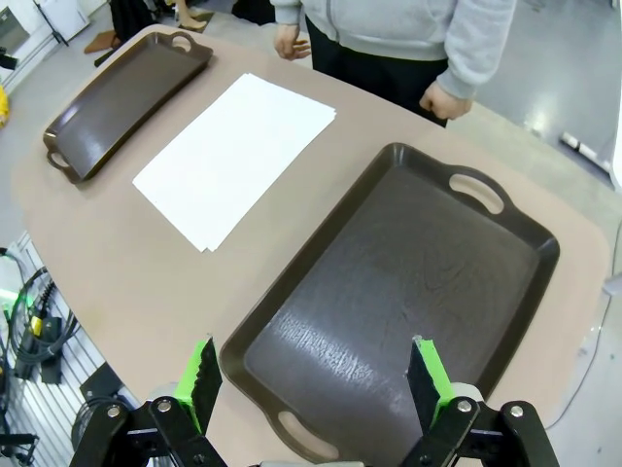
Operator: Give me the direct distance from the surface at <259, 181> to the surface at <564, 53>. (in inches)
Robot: 101 inches
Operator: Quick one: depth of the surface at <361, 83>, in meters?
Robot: 0.70 meters
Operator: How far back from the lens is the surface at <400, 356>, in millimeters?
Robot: 391 millimeters
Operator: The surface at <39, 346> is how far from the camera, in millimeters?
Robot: 582 millimeters
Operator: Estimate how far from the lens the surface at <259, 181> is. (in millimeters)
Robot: 513 millimeters
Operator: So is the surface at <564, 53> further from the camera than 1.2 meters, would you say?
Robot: Yes
